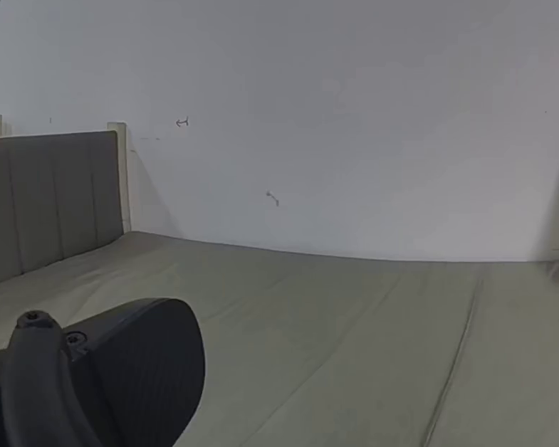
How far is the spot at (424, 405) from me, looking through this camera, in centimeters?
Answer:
Around 57.3 centimeters.
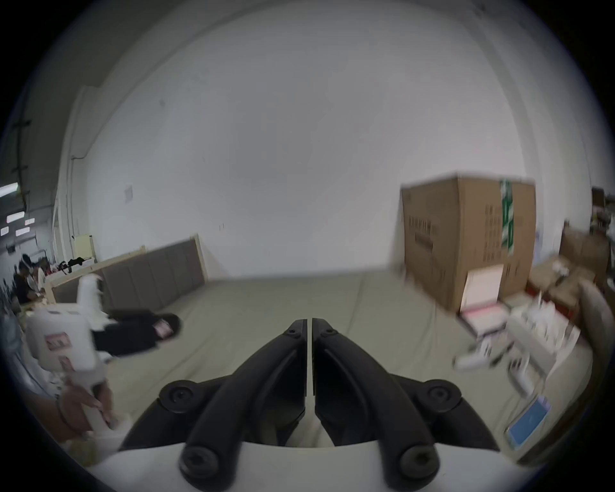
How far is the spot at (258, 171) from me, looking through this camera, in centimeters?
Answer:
Around 111.8 centimeters.
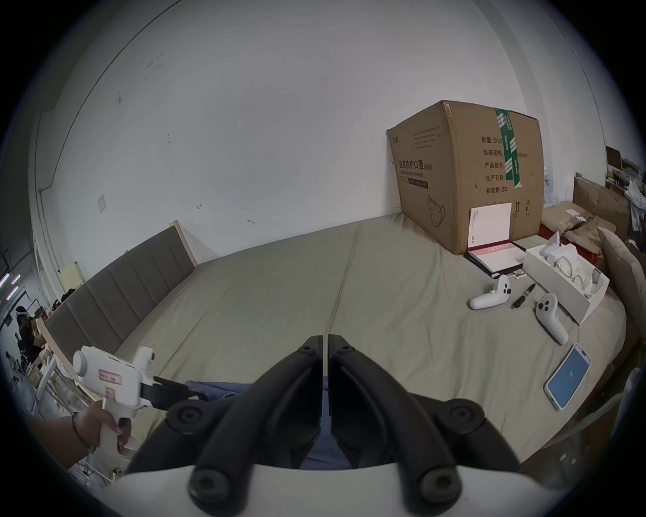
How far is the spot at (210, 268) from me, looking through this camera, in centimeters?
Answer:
Around 110.2 centimeters.
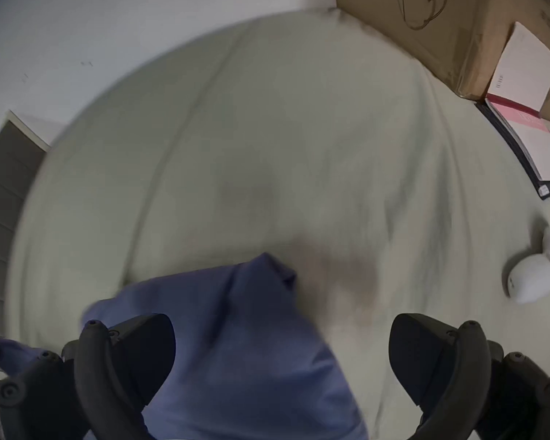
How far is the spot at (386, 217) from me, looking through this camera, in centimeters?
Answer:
Around 13.5 centimeters.
